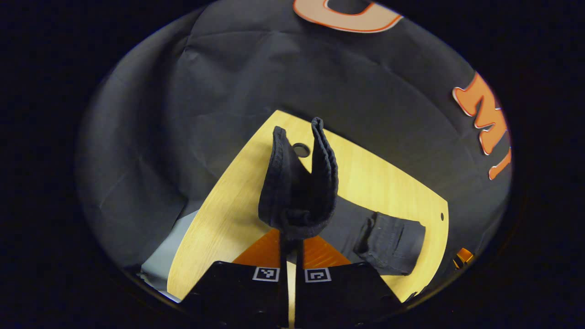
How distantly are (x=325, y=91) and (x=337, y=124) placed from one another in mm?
134

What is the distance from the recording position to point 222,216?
21.7 centimetres

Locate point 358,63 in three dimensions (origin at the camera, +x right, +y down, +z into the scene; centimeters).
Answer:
(15.8, -28.8, 24.2)

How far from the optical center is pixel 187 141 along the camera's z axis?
0.47m

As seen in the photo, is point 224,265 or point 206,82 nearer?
point 224,265

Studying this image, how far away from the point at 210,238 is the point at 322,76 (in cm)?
48.2

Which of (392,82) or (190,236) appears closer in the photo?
(190,236)

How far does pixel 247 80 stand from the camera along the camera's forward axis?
0.38m

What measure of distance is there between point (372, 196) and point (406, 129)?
0.26 m

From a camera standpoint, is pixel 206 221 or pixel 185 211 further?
pixel 185 211

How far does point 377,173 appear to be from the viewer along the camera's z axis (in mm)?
396

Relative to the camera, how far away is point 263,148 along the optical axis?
0.33 metres

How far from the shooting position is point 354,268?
0.06m

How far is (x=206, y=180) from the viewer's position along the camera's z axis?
2.122 ft

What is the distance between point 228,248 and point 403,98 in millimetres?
541

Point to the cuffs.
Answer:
(299, 178)

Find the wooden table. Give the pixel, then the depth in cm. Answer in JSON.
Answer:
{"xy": [379, 183], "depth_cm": 37.7}

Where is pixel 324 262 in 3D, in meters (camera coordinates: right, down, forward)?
(0.022, 0.075, 0.080)

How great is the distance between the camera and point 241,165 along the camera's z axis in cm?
28.8
